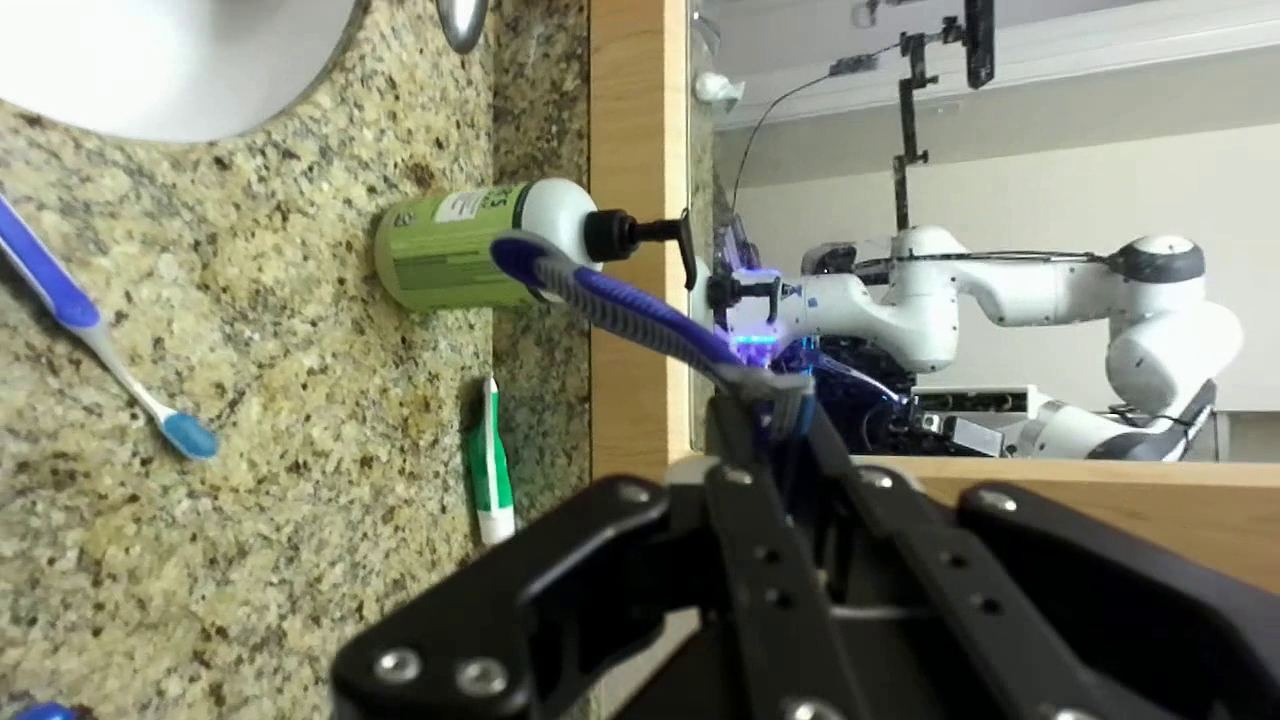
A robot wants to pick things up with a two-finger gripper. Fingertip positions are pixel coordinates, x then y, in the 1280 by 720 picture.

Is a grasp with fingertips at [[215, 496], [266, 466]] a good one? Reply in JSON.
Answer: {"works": false, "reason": "misses"}

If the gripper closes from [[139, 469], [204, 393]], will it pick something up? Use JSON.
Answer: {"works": true}

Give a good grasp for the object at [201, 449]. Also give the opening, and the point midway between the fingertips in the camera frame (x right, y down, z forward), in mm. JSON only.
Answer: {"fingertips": [[149, 461], [199, 403]], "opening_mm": 32, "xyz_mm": [-198, 29, 313]}

